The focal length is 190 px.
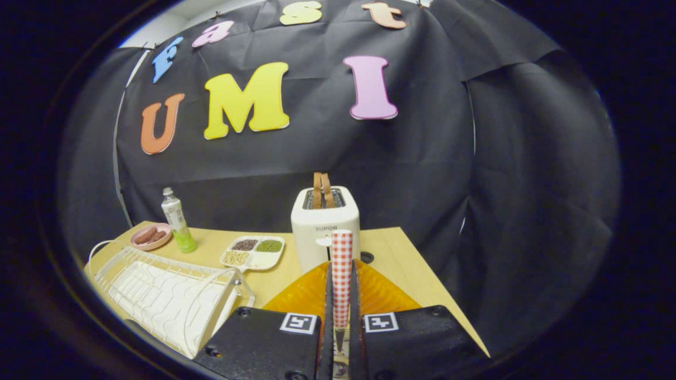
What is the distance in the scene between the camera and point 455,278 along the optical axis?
0.710 m

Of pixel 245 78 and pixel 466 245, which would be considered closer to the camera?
pixel 245 78

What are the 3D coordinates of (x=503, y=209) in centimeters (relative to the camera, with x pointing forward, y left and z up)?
(46.7, -57.5, -7.9)

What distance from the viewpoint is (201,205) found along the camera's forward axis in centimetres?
62.7

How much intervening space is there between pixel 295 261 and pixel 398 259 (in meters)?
0.250

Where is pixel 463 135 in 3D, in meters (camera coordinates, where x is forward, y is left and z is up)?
(0.623, -0.512, 0.255)

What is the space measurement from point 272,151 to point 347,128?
267 mm

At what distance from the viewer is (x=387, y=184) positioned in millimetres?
663

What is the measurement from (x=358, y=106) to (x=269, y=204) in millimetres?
498

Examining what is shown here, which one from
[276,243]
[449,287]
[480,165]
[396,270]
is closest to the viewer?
[396,270]

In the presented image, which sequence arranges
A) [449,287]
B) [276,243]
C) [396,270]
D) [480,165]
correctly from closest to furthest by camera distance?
[396,270], [276,243], [480,165], [449,287]

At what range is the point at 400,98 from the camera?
0.585 metres

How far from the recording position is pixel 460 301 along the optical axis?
0.605 meters

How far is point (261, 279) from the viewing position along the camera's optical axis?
34.6 cm

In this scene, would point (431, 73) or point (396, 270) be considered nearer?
point (396, 270)

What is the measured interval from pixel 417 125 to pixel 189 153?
0.895 meters

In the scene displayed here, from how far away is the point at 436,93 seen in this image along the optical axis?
1.892ft

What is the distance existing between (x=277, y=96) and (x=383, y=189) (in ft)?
1.759

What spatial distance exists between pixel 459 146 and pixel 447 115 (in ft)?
0.499

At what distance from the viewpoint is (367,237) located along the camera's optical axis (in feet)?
1.794

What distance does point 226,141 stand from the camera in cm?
58.1

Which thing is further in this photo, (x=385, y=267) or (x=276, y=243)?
(x=276, y=243)

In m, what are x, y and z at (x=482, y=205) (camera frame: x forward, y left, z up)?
(0.588, -0.572, -0.071)
